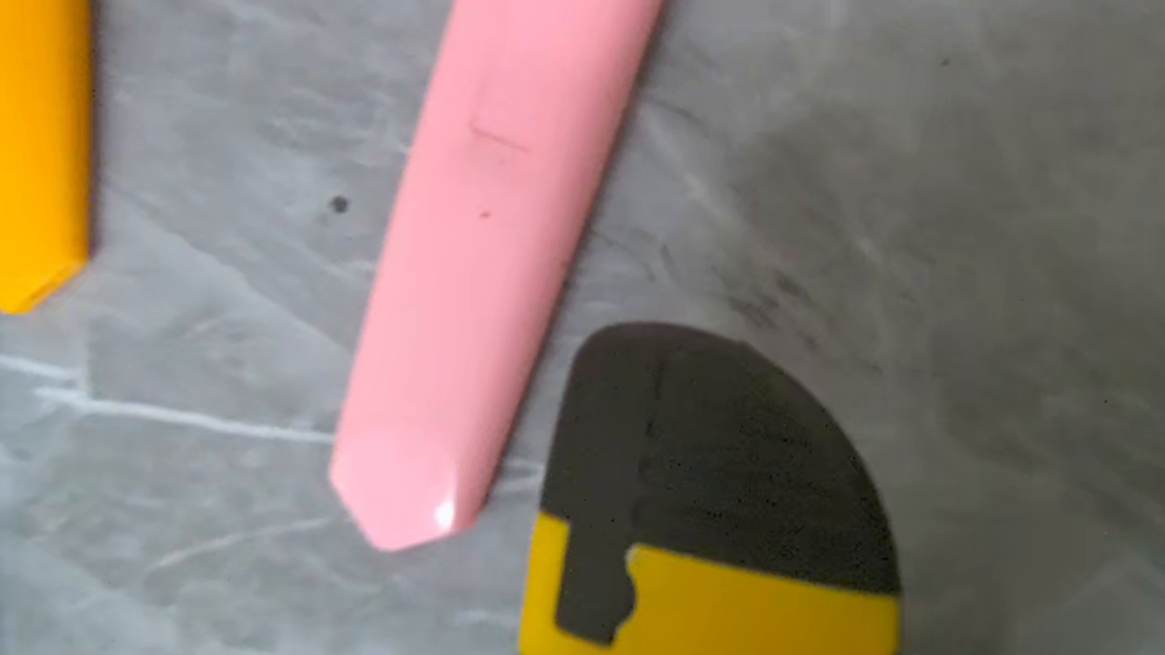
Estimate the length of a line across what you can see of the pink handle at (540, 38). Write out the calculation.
Actual size ≈ 2.8 cm
Opposite edges: (452, 14), (639, 65)
Size in the image = sqrt((639 - 452)^2 + (65 - 14)^2) = 194 px
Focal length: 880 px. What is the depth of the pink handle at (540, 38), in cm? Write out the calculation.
Distance from the camera = focal length * actual size / size in the image = 880 * 2.8 / 194 = 12.7 cm
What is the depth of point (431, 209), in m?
0.13
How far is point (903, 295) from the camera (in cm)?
12.9
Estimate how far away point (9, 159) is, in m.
0.14
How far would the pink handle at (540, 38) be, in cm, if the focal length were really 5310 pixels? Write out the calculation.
Distance from the camera = focal length * actual size / size in the image = 5310 * 2.8 / 194 = 76.6 cm
